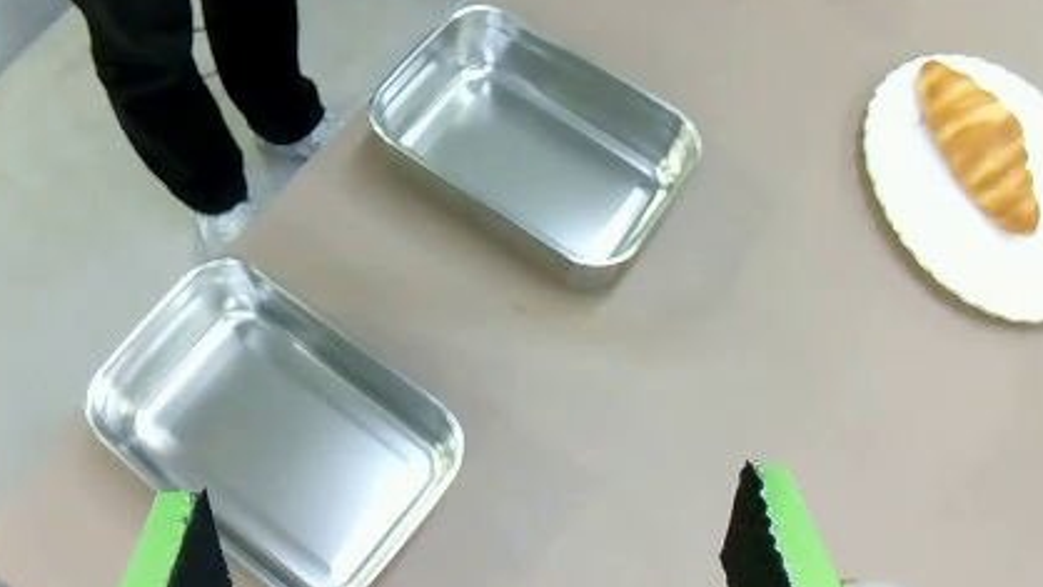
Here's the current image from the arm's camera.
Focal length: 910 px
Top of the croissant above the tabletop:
4.4 cm.
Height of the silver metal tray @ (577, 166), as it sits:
5.1 cm.
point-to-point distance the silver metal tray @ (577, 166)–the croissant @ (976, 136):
29.5 cm.
